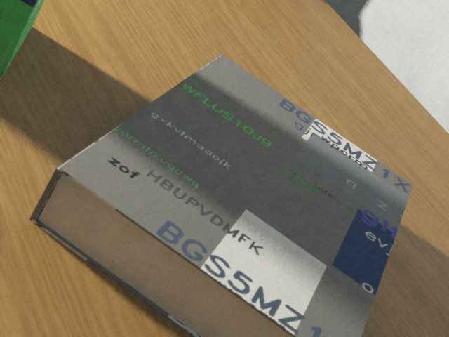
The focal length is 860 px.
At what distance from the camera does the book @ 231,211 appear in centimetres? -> ~34.9 cm
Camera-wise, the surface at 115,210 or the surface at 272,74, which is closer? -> the surface at 115,210
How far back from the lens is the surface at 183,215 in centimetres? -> ~32.9 cm
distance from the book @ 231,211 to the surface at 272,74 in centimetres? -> ~23.6 cm
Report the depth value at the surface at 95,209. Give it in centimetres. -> ~31.6 cm
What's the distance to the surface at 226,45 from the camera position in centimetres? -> ~56.9 cm
